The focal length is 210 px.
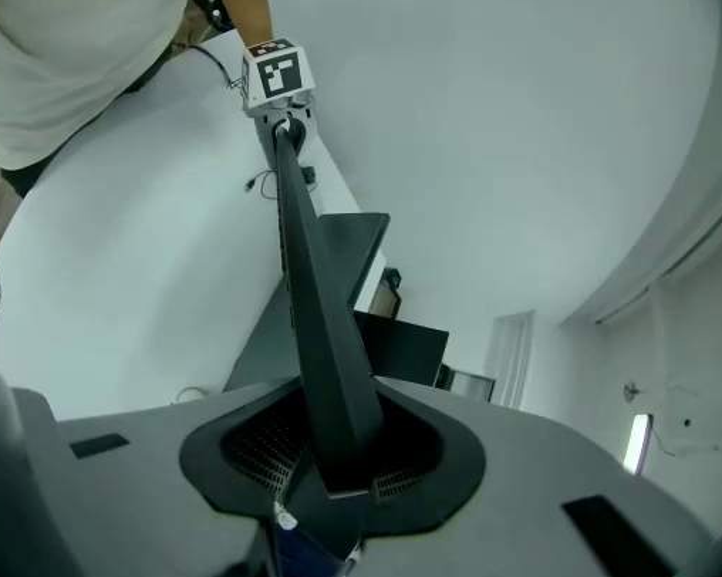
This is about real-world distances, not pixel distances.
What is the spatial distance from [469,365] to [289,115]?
342.6 centimetres

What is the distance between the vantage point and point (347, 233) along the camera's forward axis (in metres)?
0.600

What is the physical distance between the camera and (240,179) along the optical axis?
0.443 meters

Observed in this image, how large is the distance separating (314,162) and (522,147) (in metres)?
1.141

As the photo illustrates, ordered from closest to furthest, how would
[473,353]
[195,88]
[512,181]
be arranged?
1. [195,88]
2. [512,181]
3. [473,353]

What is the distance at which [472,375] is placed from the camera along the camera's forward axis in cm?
295.5

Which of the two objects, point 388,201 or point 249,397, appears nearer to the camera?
point 249,397

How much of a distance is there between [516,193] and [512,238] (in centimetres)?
47.6

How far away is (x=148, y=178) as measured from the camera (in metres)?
0.268

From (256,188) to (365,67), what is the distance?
0.915 m

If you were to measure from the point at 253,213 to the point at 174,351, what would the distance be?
390mm

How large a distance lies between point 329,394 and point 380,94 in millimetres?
1320

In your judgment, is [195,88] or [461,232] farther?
[461,232]

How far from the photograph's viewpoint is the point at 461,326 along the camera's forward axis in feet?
10.443

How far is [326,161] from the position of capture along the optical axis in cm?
68.7

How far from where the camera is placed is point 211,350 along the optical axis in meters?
0.462

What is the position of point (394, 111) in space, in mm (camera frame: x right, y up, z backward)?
(201, 950, -947)

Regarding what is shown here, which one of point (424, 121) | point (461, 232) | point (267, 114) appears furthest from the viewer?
point (461, 232)

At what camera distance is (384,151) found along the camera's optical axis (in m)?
1.206

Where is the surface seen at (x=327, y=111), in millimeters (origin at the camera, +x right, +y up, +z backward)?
(-179, 1035, -1013)

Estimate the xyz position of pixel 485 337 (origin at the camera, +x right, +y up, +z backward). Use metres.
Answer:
(1.833, -0.741, -2.975)

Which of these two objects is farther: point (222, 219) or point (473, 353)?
point (473, 353)

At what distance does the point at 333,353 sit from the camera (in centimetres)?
9.0
